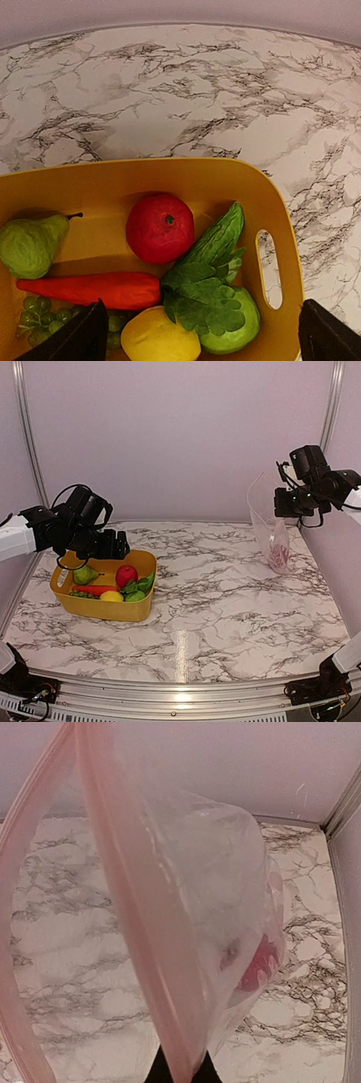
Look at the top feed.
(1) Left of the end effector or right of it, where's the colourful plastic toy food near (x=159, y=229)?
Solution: Left.
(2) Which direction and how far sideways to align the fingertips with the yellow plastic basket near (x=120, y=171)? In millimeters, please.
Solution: 69 mm to the left.
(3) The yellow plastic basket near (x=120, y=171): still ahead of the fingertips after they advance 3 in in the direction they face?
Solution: Yep.
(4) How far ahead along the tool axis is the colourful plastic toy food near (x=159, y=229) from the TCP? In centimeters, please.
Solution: 13.3 cm.
